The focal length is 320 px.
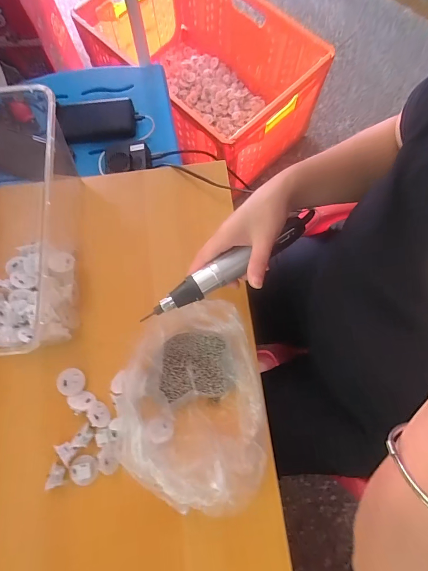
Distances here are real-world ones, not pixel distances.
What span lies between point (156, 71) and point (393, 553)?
825 millimetres

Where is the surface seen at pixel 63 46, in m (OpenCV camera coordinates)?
(-0.516, -0.824, 1.106)

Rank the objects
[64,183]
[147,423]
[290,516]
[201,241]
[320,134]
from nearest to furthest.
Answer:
[147,423], [64,183], [201,241], [290,516], [320,134]

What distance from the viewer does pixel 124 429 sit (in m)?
0.35

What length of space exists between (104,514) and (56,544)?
6.7 centimetres

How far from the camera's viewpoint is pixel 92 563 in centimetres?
42.3

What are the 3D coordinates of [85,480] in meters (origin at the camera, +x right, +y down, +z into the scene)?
(-0.154, 0.234, 0.385)

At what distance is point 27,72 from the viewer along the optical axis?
3.169 feet

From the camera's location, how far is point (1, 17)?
2.819 ft

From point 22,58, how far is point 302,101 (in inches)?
32.97

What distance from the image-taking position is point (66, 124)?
0.60m

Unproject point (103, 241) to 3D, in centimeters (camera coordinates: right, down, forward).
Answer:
(-19.3, -7.7, 56.2)

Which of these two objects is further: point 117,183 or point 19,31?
point 19,31

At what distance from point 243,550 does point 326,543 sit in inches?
23.49

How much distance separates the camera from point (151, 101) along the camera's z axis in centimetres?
64.9

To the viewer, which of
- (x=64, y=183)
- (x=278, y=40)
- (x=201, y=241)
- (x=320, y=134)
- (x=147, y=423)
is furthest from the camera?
(x=320, y=134)

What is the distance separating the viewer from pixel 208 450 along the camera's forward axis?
14.93 inches

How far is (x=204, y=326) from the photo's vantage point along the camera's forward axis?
42.9 centimetres

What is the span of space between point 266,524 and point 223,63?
157.3cm

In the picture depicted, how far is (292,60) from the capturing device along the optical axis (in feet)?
3.93

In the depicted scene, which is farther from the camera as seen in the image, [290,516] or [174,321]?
[290,516]

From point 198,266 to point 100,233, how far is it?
265 mm

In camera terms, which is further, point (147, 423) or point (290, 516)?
point (290, 516)
